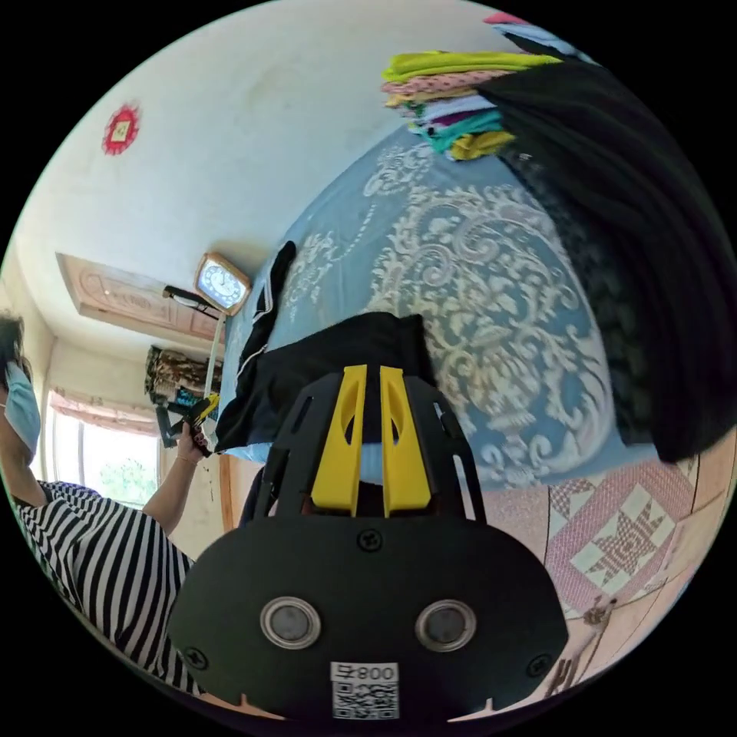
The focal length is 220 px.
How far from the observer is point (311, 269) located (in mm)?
566

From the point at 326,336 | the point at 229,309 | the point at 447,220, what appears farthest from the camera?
the point at 229,309

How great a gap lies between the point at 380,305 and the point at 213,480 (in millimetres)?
3835

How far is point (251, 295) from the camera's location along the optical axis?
3.412 feet

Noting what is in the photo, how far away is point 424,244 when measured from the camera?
0.291m

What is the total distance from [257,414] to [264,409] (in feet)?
0.190

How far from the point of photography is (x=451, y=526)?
4.6 cm

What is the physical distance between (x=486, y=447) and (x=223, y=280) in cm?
144.2

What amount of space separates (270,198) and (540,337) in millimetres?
1111

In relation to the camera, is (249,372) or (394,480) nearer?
(394,480)

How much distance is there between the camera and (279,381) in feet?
1.632

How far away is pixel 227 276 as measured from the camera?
3.294 ft

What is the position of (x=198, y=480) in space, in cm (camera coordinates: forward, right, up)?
(247.4, -260.9, -160.6)

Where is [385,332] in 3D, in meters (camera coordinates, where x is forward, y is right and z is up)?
(0.303, 0.026, 0.061)

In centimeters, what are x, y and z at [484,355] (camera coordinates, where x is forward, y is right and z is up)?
(20.6, 12.2, 2.1)

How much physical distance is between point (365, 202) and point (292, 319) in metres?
0.372

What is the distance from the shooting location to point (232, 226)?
0.810 m

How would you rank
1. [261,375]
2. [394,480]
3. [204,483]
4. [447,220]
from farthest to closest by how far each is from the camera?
[204,483], [261,375], [447,220], [394,480]

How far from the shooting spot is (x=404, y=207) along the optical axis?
0.341 metres

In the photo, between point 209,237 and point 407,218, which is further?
point 209,237

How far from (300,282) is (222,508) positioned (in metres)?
3.841

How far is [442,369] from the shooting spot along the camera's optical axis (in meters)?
0.237

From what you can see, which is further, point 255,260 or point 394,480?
point 255,260
